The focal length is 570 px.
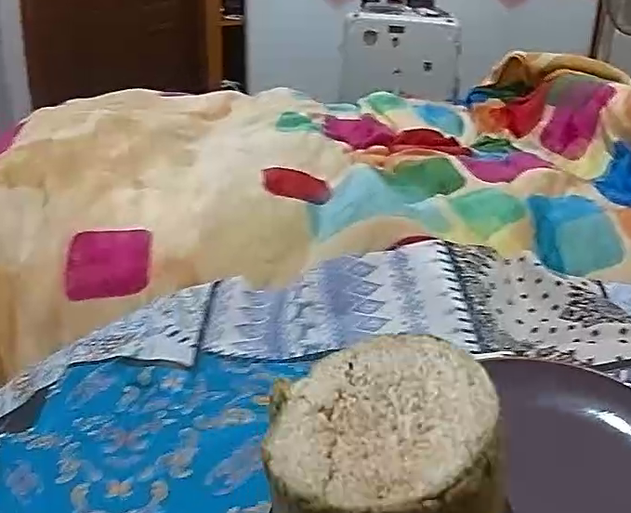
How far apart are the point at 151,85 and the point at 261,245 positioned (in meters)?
2.214

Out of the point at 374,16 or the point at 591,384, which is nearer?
the point at 591,384

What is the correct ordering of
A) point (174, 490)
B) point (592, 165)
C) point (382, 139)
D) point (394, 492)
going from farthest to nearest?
point (382, 139), point (592, 165), point (174, 490), point (394, 492)

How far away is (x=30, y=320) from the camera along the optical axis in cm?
53.6

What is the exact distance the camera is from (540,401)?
30.0 centimetres

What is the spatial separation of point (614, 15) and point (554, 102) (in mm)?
913

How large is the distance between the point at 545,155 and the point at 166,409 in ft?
2.637

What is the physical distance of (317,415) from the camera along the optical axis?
7.8cm

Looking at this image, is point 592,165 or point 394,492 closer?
point 394,492

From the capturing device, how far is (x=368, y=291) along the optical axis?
489 mm

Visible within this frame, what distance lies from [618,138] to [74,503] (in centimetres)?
84.8

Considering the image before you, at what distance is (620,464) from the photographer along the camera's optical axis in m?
0.257

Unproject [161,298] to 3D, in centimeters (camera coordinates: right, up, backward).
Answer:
(-14.2, -3.5, -51.2)

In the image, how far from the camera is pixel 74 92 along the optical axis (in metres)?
2.457

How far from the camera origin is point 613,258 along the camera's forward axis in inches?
22.80

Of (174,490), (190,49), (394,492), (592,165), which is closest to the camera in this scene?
(394,492)

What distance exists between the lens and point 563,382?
304 mm

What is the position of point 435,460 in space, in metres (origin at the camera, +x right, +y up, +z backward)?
(0.015, -0.026, -0.068)

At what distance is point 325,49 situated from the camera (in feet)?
6.533

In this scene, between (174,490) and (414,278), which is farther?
(414,278)

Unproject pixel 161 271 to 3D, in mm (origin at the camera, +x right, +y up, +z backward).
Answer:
(-147, -11, -532)

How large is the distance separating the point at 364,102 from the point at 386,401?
1.095m

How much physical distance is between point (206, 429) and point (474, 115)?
3.123 feet
